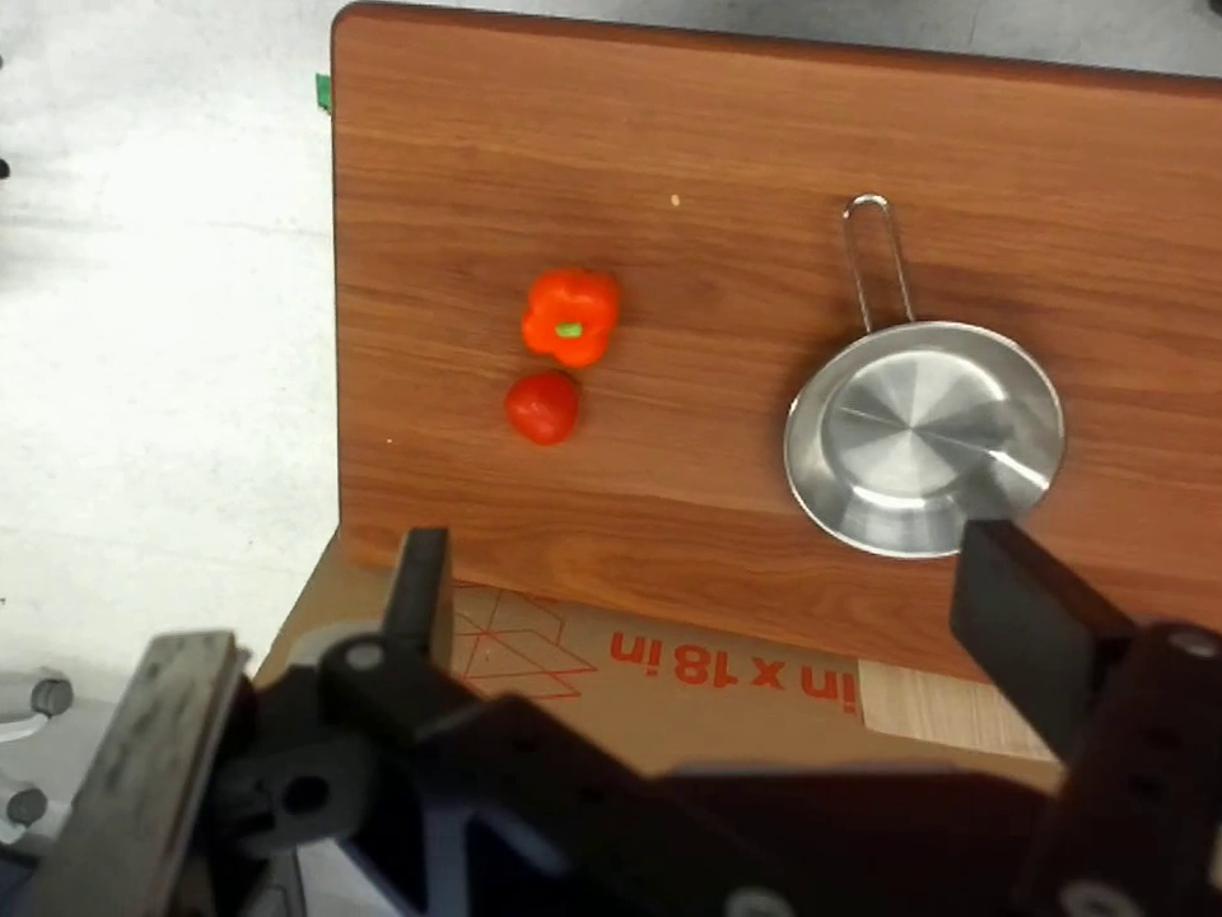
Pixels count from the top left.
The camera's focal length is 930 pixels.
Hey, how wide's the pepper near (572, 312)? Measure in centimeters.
roughly 5 cm
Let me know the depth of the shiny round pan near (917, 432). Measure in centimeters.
roughly 50 cm
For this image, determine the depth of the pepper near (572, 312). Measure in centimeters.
roughly 46 cm
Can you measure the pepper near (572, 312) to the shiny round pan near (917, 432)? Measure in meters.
roughly 0.20 m
